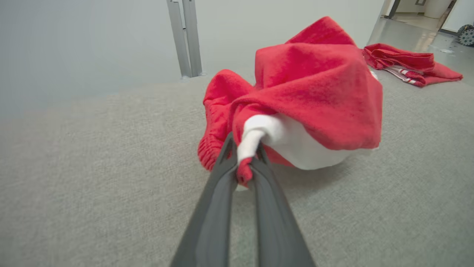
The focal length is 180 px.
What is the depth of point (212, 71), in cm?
68.6
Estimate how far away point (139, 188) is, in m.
0.165
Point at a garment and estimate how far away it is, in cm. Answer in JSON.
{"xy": [412, 66], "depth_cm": 35.7}
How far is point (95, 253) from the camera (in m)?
0.126
